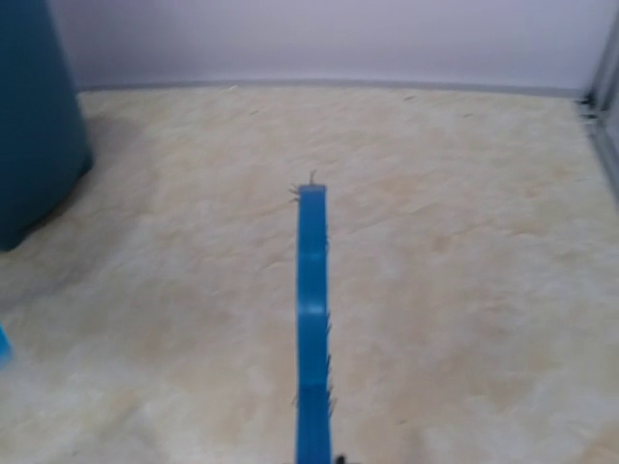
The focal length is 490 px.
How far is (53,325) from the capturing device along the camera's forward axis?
14.92 inches

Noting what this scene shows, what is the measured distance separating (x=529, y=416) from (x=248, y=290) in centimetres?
23.0

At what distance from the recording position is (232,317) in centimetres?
37.6

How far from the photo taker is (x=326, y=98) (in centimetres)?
56.2

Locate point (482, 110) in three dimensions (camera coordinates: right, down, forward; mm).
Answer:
(200, -138, 532)

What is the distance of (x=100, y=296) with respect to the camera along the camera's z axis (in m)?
0.397

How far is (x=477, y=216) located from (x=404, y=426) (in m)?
0.206

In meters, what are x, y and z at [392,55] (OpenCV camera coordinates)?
(0.106, -0.215, 0.577)

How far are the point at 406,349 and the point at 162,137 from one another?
0.353m

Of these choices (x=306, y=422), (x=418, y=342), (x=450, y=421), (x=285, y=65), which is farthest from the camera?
(x=285, y=65)

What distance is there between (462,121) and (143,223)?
1.150 ft

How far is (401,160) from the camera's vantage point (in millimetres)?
483

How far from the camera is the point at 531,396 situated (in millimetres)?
316

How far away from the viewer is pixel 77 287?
0.404m

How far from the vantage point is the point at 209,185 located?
477 mm

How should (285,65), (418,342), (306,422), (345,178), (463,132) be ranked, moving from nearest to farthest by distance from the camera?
(306,422) → (418,342) → (345,178) → (463,132) → (285,65)

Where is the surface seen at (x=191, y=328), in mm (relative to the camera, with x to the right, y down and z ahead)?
(-87, 74, 372)

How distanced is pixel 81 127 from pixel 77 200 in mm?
75

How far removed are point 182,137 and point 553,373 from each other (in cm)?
42.8

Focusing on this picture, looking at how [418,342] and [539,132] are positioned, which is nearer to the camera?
[418,342]

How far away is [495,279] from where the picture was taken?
383 millimetres

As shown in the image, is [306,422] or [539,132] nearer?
[306,422]
